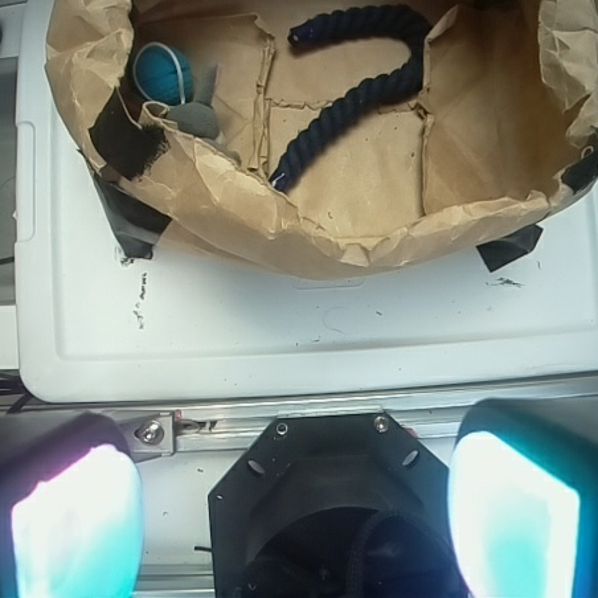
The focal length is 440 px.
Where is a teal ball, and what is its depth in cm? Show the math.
Position in the image: (163, 81)
Edge pixels: (162, 44), (162, 102)
Span in pixels = 102 - 44 = 58 px
Real span ≈ 3.2 cm
Depth = focal length × real span / span in pixels = 440 × 3.2 / 58 = 24.3 cm
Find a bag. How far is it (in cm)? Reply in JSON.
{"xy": [451, 168], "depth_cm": 27.8}
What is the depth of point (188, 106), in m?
0.251
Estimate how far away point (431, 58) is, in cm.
27.2
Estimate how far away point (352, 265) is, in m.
0.158
